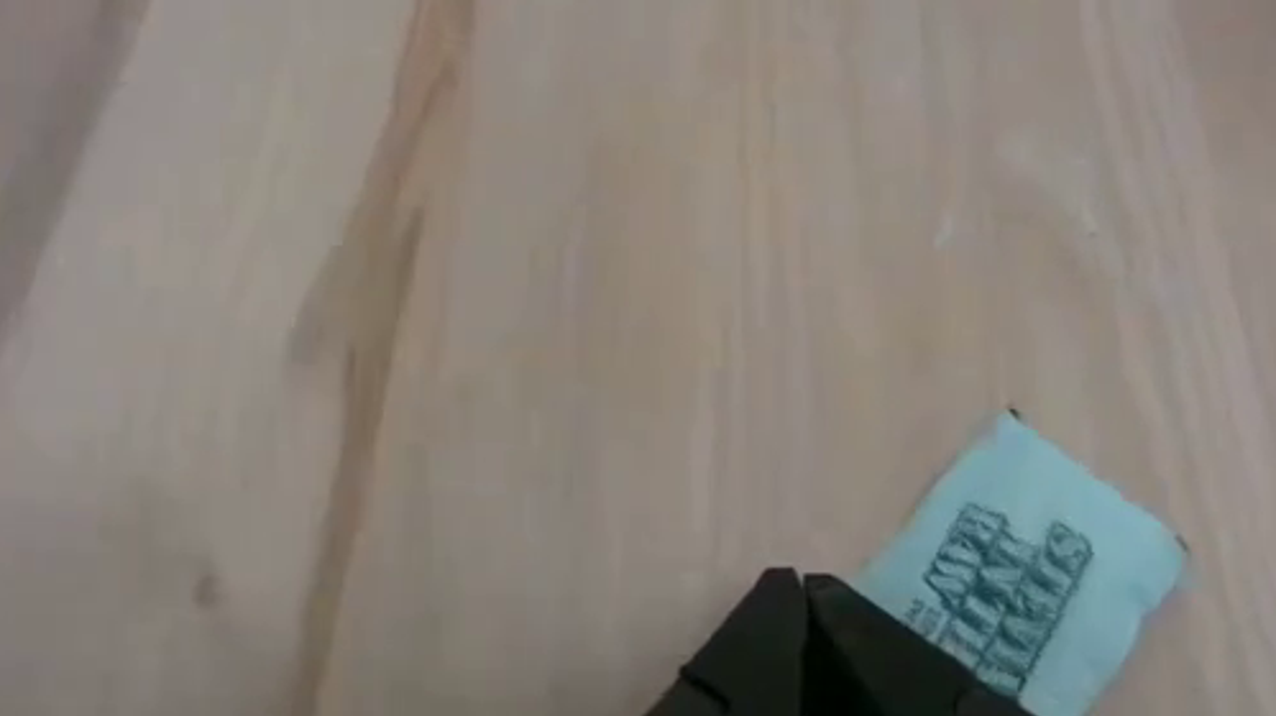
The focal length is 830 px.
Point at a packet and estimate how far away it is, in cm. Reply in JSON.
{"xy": [932, 602], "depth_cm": 11.1}
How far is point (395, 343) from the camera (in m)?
0.108
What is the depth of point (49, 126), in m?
0.108
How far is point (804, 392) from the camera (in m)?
0.118
